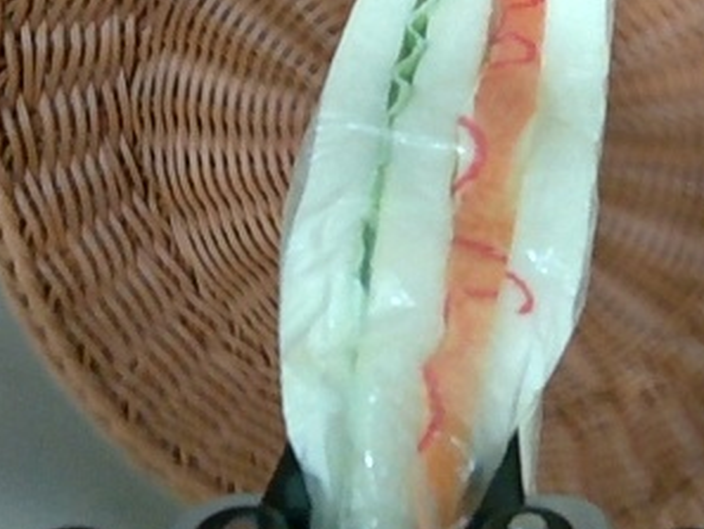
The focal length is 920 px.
farther from viewpoint the point at (x=498, y=93) vs the point at (x=148, y=330) ... the point at (x=148, y=330)
the point at (x=669, y=20) camera depth ... 27.2 cm
camera range to the point at (x=22, y=60) ... 29.8 cm
